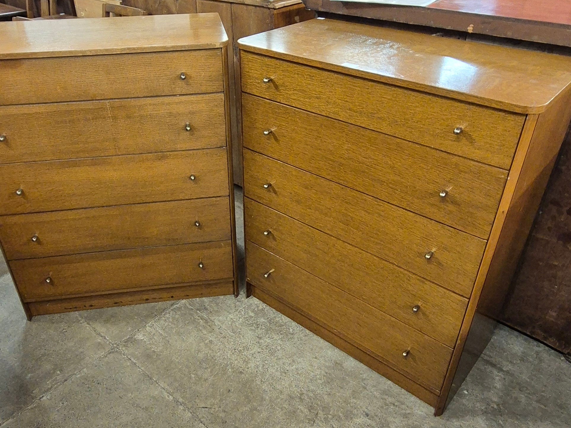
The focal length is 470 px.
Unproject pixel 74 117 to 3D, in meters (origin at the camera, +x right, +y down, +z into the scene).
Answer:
(-0.68, -0.31, 1.46)

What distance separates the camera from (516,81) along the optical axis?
1.14 m

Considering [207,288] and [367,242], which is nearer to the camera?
[367,242]

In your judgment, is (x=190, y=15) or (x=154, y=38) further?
(x=190, y=15)

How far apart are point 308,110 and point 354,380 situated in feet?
3.11

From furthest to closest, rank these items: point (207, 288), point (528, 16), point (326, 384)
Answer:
point (207, 288), point (326, 384), point (528, 16)

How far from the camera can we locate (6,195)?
5.10ft

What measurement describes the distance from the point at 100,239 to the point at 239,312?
63 cm

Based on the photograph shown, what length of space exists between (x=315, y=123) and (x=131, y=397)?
109 cm

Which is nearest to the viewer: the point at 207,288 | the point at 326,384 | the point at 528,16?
the point at 528,16

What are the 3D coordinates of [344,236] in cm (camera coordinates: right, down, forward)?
(19, 7, 150)

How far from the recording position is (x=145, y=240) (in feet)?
5.76

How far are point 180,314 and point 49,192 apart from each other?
0.70 m

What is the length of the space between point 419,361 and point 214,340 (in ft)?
2.44

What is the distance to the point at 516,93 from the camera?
3.51 feet

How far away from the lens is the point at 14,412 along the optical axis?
1.49m

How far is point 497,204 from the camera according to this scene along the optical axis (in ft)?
3.74

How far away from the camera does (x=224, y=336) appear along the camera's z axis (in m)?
1.80

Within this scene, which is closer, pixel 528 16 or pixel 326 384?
pixel 528 16

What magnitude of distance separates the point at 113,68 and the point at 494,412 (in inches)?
64.7

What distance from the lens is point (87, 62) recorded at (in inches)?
54.5

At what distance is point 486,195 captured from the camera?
1.15m

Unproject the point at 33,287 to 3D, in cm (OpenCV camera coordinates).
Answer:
(-99, 29, 177)
